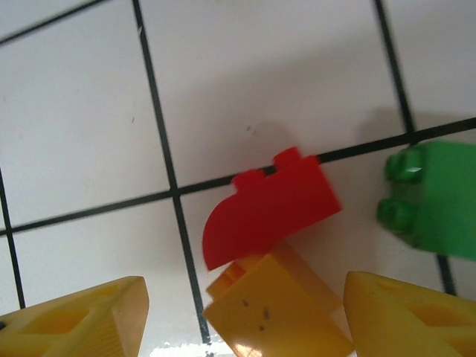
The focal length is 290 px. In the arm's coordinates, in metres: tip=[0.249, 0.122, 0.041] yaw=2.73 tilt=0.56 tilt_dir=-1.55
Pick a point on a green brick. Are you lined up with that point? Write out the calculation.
Green brick: pixel (435, 197)
Where the gripper would land: (244, 289)
Gap right in the image ≈ 0.054 m
Gap up in the image ≈ 0.028 m
Image right, in the arm's axes = (cos(yaw), sin(yaw)) = (cos(2.73), sin(2.73)) = (-0.916, 0.400)
Image up, in the arm's axes = (-sin(yaw), cos(yaw)) = (-0.400, -0.916)
Move = gap right × image right + gap up × image up = 0.054 × (-0.916, 0.400) + 0.028 × (-0.400, -0.916) = (-0.061, -0.004) m
Goal = tip + move = (0.249, 0.122) + (-0.061, -0.004) = (0.188, 0.118) m
Length of the move = √((-0.061)² + (-0.004)²) = 0.061 m
Lined up (within 0.02 m)? 0.061 ≥ 0.02, so no
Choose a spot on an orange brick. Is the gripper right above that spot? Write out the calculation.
Orange brick: pixel (275, 313)
Where the gripper would land: (244, 289)
Gap right in the image ≈ 0.010 m
Gap up in the image ≈ -0.008 m
Image right, in the arm's axes = (cos(yaw), sin(yaw)) = (cos(2.73), sin(2.73)) = (-0.916, 0.400)
Image up, in the arm's axes = (-sin(yaw), cos(yaw)) = (-0.400, -0.916)
Move = gap right × image right + gap up × image up = 0.010 × (-0.916, 0.400) + (-0.008) × (-0.400, -0.916) = (-0.006, 0.011) m
Goal = tip + move = (0.249, 0.122) + (-0.006, 0.011) = (0.243, 0.133) m
Length of the move = √((-0.006)² + 0.011²) = 0.013 m
Lined up (within 0.02 m)? 0.013 < 0.02, so yes
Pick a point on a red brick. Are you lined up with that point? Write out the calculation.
Red brick: pixel (271, 212)
Where the gripper would land: (244, 289)
Gap right in the image ≈ 0.009 m
Gap up in the image ≈ 0.024 m
Image right, in the arm's axes = (cos(yaw), sin(yaw)) = (cos(2.73), sin(2.73)) = (-0.916, 0.400)
Image up, in the arm's axes = (-sin(yaw), cos(yaw)) = (-0.400, -0.916)
Move = gap right × image right + gap up × image up = 0.009 × (-0.916, 0.400) + 0.024 × (-0.400, -0.916) = (-0.018, -0.018) m
Goal = tip + move = (0.249, 0.122) + (-0.018, -0.018) = (0.231, 0.104) m
Length of the move = √((-0.018)² + (-0.018)²) = 0.025 m
Lined up (within 0.02 m)? 0.025 ≥ 0.02, so no
